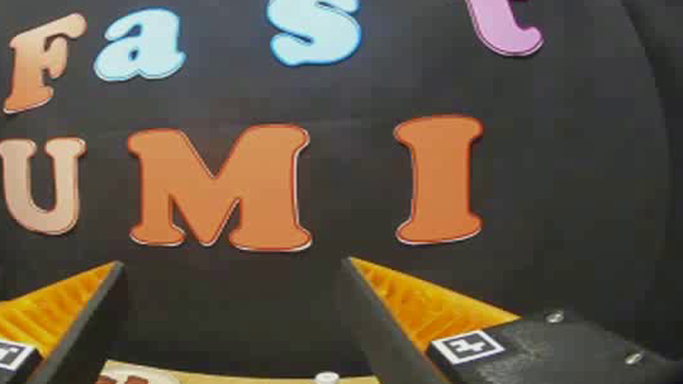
**Question:** What's the camera's distance to the point at (x=445, y=175)?
[A] 153.5 centimetres
[B] 17.4 centimetres
[C] 74.3 centimetres
[D] 35.9 centimetres
**Answer:** [C] 74.3 centimetres

**Question:** What's the z-distance of the point at (x=394, y=105) from the camera?
[A] 74.2 centimetres
[B] 25.1 centimetres
[C] 43.1 centimetres
[D] 127.6 centimetres
**Answer:** [A] 74.2 centimetres

**Question:** Camera-to-point at (x=250, y=360) range?
[A] 75.4 centimetres
[B] 137.2 centimetres
**Answer:** [A] 75.4 centimetres

**Question:** Give the depth of the point at (x=564, y=23) relative to the camera.
[A] 134.2 centimetres
[B] 41.2 centimetres
[C] 242.2 centimetres
[D] 74.4 centimetres
**Answer:** [D] 74.4 centimetres

